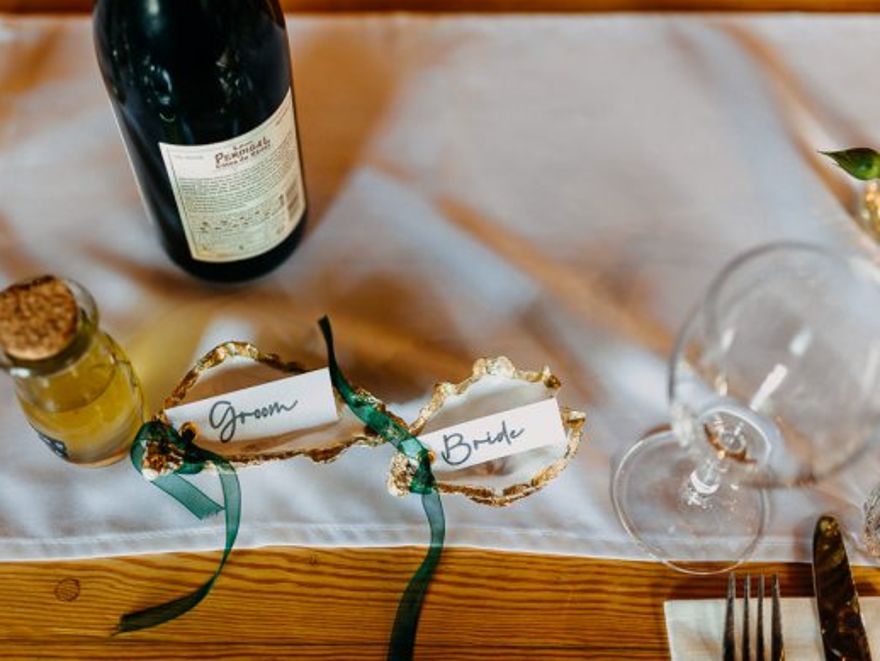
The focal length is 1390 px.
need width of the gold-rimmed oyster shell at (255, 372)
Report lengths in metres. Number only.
0.046
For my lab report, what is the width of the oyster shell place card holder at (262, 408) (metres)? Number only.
0.045
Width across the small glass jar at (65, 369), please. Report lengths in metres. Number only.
0.041
